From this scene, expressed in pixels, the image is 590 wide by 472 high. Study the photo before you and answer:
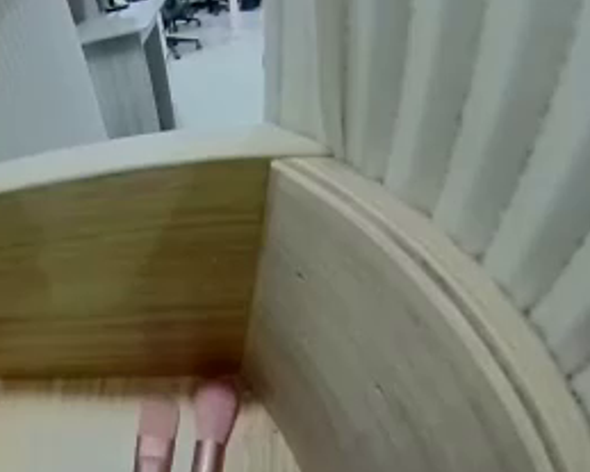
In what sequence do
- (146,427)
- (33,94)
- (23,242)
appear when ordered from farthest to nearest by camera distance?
(33,94), (146,427), (23,242)

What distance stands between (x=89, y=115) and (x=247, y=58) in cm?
274.1

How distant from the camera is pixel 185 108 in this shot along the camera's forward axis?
2.158 meters

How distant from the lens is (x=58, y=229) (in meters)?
0.070

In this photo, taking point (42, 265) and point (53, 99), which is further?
point (53, 99)

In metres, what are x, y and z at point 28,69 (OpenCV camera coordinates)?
(-0.364, -0.288, 0.424)

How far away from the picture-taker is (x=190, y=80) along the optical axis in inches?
100.70

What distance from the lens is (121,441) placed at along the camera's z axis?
10.4cm

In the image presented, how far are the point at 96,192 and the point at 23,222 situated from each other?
0.83 inches

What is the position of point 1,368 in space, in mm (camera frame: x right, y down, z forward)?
(-119, 51, 100)

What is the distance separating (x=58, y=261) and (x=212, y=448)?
90 millimetres

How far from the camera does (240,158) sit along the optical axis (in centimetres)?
7.4

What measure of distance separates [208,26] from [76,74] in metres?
4.251

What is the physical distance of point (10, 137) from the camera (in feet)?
1.467

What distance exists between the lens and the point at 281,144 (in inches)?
3.10

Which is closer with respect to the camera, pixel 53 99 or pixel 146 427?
pixel 146 427

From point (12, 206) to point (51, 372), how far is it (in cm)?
8.8

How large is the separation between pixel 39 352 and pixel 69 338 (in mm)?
19

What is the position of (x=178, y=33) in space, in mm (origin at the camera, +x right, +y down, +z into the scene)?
(-1047, -2270, 3638)

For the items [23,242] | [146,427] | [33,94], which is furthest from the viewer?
[33,94]

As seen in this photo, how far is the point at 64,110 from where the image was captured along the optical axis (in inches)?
20.13

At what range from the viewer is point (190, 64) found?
2876 millimetres
